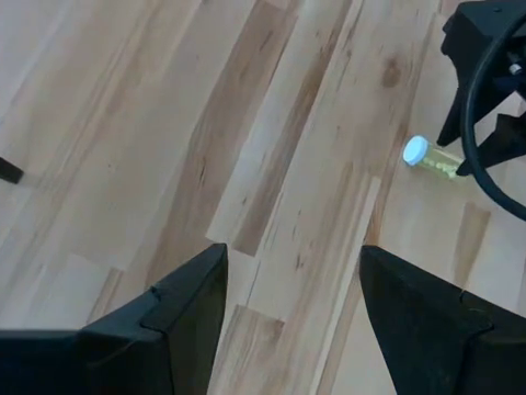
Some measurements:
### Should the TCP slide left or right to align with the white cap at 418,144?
right

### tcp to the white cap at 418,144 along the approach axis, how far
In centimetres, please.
23.0

